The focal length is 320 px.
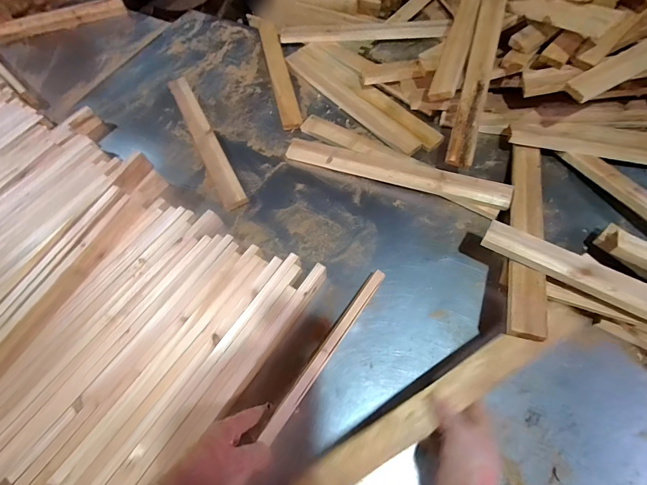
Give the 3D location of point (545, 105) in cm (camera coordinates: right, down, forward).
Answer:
(53.2, -32.9, 76.1)

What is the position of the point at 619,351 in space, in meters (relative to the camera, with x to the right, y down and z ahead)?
(0.511, 0.188, 0.548)

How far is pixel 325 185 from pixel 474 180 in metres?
0.323

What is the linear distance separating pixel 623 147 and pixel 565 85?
218 mm

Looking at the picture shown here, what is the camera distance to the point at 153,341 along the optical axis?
55.9 centimetres

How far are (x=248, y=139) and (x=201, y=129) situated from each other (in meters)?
0.126

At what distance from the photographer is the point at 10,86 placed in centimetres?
92.8

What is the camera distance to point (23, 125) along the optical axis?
846 millimetres

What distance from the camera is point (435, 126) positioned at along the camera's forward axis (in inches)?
31.89

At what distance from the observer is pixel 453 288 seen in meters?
0.604

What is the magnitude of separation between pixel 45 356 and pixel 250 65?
883 mm

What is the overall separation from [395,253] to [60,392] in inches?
25.27

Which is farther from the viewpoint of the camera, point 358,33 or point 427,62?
point 358,33

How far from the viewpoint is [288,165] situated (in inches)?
30.36

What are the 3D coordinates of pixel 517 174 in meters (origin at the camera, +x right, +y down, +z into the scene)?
(0.409, -0.143, 0.670)

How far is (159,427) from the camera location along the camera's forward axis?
1.633ft

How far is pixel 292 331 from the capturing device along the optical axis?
0.599 metres

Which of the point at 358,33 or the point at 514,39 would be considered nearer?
the point at 514,39

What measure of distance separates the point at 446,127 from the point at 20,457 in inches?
41.02

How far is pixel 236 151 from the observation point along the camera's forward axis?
80.1 cm

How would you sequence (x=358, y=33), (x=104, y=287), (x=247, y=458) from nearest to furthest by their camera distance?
(x=247, y=458) < (x=104, y=287) < (x=358, y=33)

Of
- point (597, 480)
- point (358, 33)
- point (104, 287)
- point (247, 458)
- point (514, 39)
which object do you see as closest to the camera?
point (247, 458)
